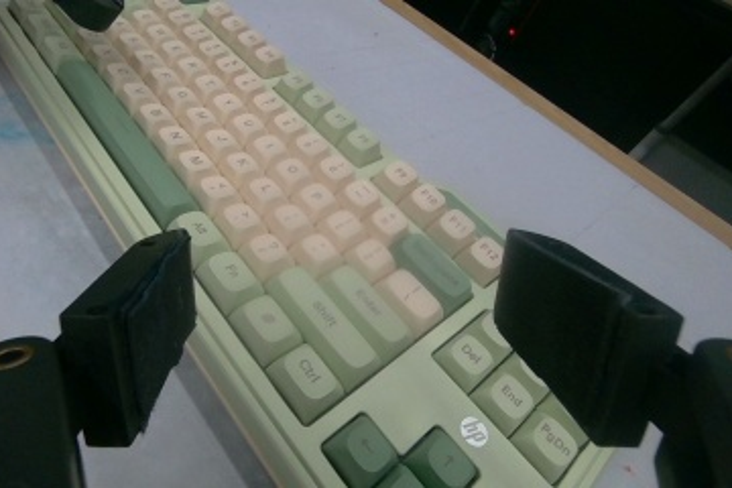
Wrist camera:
### Dragging the mouse pointer from the green space bar to the Ctrl key near 310,387 in this image, which way would it move, left or right?
right

### If each half of the frame held a separate inventory, which half's inventory, left or right, would be missing the green space bar?
right

